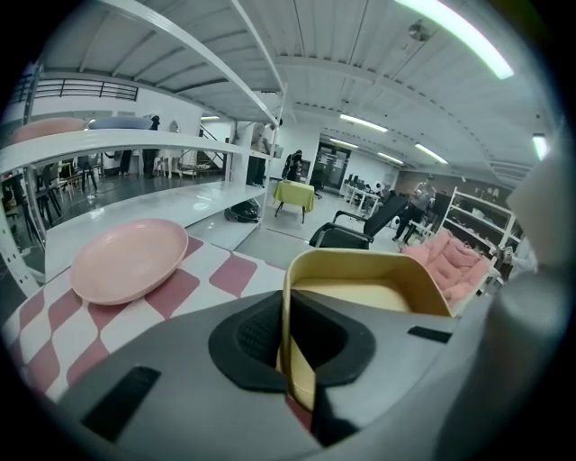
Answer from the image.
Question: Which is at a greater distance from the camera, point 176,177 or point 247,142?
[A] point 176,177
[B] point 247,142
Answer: A

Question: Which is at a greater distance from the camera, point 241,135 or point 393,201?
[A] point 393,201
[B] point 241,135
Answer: B

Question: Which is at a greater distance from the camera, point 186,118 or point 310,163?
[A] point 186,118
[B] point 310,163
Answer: B

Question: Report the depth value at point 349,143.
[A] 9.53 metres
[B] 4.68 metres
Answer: B

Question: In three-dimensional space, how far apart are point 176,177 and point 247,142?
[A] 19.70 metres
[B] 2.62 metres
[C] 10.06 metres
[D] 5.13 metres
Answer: B

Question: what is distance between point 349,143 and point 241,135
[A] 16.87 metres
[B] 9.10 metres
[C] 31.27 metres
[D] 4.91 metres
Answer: D

